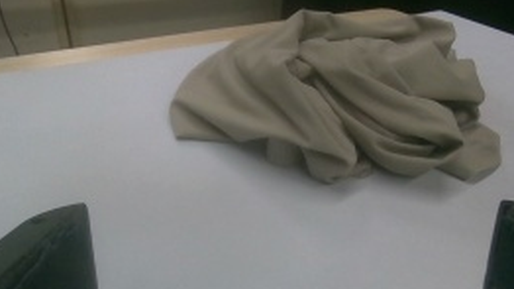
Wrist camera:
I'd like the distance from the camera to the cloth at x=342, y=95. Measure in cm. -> The camera is 29.0 centimeters from the cloth at x=342, y=95.
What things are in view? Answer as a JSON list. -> ["cloth", "white tabletop", "gripper fingers"]
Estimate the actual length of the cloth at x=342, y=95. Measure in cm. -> 22.4 centimeters end to end.
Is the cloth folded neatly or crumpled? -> It is crumpled.
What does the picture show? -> A piece of beige fabric lies on a white surface, with dark gripper fingers at the lower left and right edges.
